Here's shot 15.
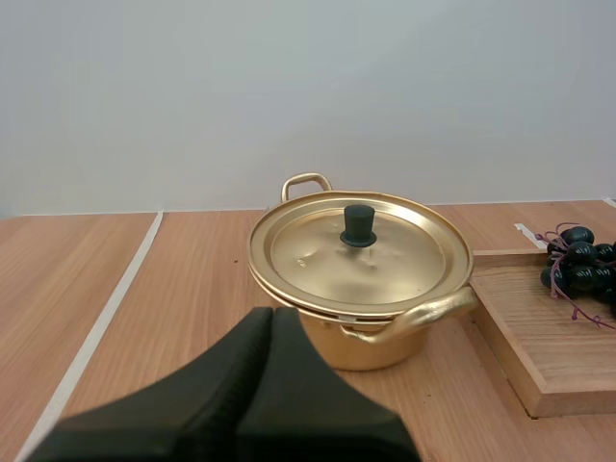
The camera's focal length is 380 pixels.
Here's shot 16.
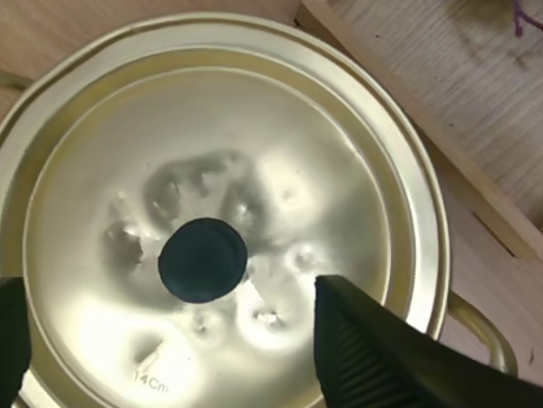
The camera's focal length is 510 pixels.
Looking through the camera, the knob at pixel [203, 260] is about 15.2 cm away.
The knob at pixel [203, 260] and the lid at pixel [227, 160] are 4.1 cm apart.
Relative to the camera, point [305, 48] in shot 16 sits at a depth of 17.9 cm.
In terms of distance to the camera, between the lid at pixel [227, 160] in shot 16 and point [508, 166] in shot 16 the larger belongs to point [508, 166] in shot 16.
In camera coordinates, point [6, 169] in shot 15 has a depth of 44.7 cm.
